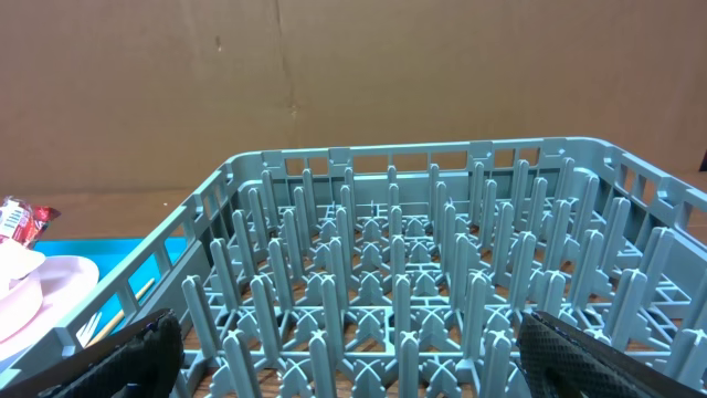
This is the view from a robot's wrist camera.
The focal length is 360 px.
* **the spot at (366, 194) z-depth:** 50.2 centimeters.
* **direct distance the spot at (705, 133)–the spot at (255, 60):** 71.7 centimeters.
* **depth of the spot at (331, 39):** 53.4 centimeters.
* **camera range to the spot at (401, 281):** 25.5 centimeters.
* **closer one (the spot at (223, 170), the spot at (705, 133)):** The spot at (223, 170).
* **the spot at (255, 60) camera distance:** 55.4 centimeters.
